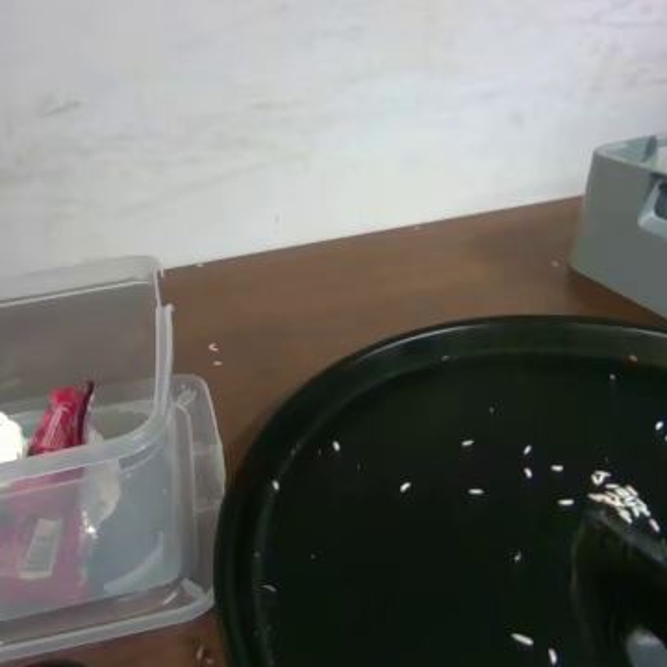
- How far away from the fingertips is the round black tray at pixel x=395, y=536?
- ~221 millimetres.
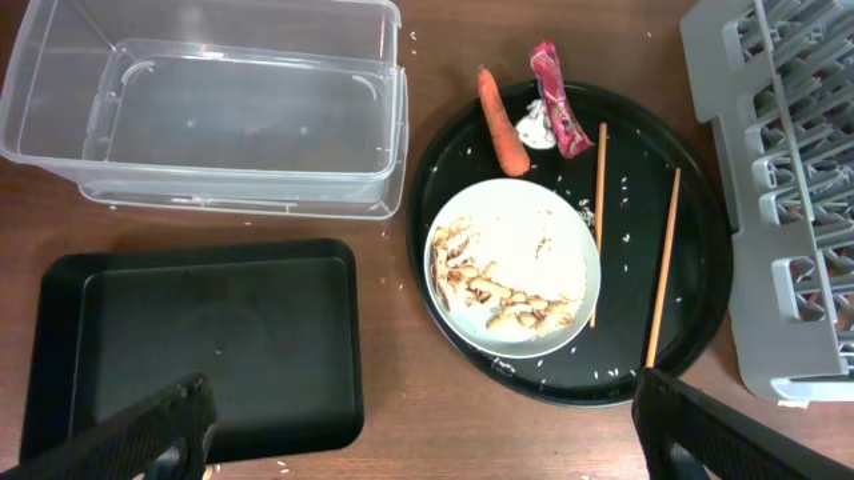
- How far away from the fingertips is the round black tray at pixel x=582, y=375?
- ~394 millimetres.
